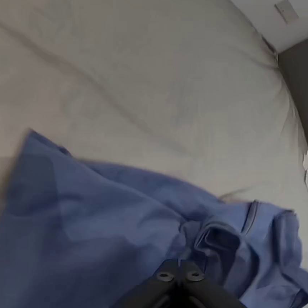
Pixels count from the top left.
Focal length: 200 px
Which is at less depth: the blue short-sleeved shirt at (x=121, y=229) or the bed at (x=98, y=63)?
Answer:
The blue short-sleeved shirt.
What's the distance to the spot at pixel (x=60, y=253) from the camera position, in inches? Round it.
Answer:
About 5 inches.
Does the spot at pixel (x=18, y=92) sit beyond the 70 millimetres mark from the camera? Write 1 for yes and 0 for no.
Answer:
1
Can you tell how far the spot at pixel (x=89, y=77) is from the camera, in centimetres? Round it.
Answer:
About 18 centimetres.
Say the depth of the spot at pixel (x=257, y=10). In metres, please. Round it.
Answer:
About 0.96 metres.
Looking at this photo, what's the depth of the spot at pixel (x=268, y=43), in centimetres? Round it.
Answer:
About 114 centimetres.
